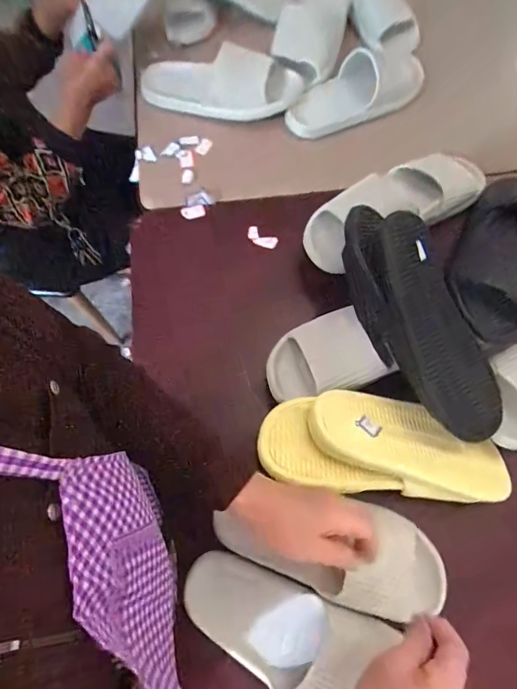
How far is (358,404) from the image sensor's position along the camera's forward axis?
48.2cm

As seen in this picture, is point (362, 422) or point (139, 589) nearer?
point (139, 589)

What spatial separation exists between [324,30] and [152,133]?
480 mm

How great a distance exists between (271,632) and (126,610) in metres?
0.273

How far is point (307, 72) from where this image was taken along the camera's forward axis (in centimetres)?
72.8

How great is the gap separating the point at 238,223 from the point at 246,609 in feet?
1.769

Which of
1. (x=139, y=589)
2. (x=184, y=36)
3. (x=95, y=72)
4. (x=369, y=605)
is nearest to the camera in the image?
(x=139, y=589)

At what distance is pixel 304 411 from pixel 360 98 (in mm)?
577

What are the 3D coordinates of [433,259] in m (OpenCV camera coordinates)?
(0.210, -0.101, 0.500)

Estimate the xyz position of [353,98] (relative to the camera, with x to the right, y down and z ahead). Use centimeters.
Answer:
(16.4, -42.5, 72.3)

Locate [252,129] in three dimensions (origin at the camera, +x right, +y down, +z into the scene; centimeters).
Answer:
(-1.0, -37.4, 72.8)

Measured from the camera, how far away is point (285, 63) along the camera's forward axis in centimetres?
70.3

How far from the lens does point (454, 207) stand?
0.661 m

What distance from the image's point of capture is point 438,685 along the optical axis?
13.15 inches

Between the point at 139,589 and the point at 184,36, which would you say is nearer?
the point at 139,589

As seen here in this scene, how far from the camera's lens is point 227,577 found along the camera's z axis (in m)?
0.494

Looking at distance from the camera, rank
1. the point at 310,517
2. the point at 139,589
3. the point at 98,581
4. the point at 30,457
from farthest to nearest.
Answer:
1. the point at 310,517
2. the point at 139,589
3. the point at 98,581
4. the point at 30,457

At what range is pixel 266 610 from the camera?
0.474m

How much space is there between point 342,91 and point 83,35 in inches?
16.81

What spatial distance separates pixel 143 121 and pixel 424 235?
559mm

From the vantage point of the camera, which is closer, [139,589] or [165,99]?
[139,589]

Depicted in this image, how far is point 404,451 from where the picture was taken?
0.475 meters

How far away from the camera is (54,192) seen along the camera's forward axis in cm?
79.7
